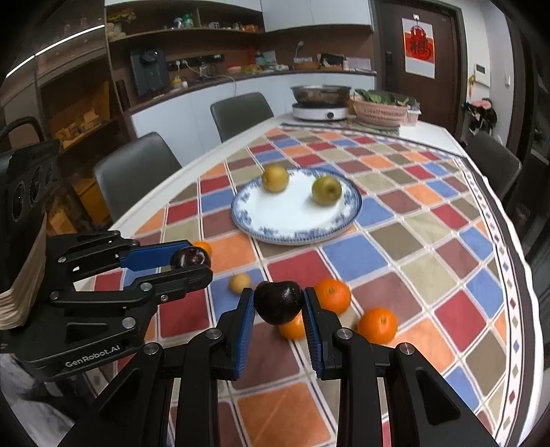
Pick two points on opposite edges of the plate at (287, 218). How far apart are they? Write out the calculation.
True size ~ 21.3 cm
Opposite edges: (231, 206), (361, 206)
Size in the image = 361 - 231 = 130 px
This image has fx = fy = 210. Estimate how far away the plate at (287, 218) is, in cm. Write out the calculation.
Depth = focal length * true size / size in the image = 210 * 21.3 / 130 = 34.4 cm
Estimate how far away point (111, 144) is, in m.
0.993
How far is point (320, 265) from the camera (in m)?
0.259
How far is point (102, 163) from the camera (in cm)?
61.9
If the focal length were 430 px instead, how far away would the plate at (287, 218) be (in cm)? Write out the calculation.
Depth = focal length * true size / size in the image = 430 * 21.3 / 130 = 70.5 cm
